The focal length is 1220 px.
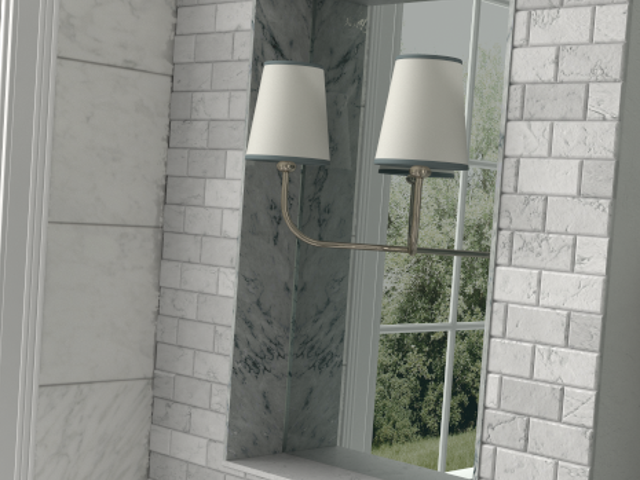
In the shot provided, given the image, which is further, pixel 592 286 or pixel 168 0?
pixel 168 0

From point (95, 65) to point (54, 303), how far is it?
55 cm

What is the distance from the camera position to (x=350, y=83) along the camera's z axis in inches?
109

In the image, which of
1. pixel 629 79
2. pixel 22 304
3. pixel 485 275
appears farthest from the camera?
pixel 22 304

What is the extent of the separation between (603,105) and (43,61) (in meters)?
1.23

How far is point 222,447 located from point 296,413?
20 cm

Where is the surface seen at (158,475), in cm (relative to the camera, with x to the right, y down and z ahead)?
(-39, 57, 293)

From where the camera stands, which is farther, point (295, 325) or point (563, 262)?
point (295, 325)

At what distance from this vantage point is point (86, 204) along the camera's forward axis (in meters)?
2.77

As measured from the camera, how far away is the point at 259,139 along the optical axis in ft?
8.34

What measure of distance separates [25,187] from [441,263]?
91 centimetres

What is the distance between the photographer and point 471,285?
8.29 ft

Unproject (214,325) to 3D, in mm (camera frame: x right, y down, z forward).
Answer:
(-244, 197, 2804)

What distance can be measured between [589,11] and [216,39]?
0.98m

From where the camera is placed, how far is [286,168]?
259 centimetres

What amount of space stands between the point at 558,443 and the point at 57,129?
1.29 m

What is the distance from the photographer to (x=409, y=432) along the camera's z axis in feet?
8.63

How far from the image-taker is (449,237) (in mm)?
2572

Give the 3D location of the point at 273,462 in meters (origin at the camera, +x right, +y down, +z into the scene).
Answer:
(-0.11, 0.51, 2.77)

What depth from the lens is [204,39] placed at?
2.85 meters

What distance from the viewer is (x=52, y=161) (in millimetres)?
2702

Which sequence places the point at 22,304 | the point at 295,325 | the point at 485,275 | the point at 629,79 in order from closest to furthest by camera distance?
1. the point at 629,79
2. the point at 485,275
3. the point at 22,304
4. the point at 295,325

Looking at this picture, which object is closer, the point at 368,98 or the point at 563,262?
the point at 563,262
